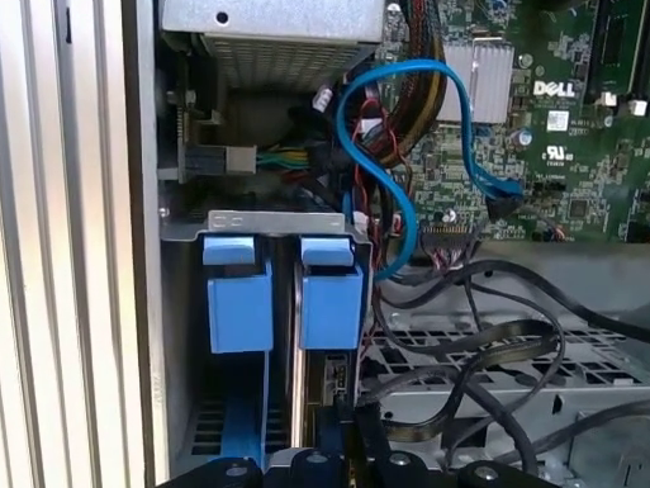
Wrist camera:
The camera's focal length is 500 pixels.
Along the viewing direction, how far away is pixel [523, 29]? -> Pixel [523, 29] sits about 300 mm away.
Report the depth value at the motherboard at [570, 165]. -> Around 322 mm.
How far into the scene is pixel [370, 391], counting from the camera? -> Its depth is about 243 mm.
